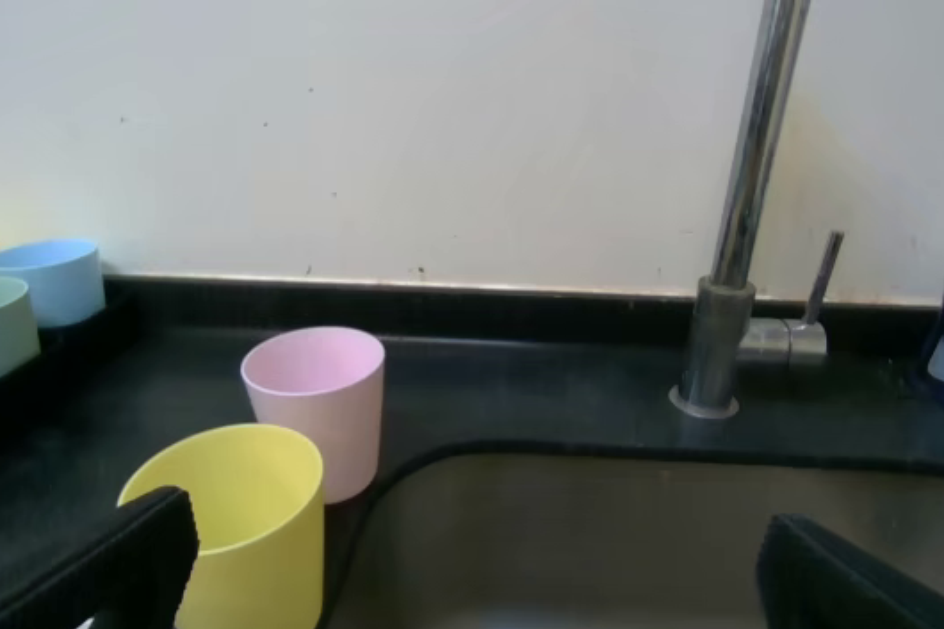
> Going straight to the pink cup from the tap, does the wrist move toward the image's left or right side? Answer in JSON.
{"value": "left"}
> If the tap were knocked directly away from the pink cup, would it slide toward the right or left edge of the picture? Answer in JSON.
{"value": "right"}
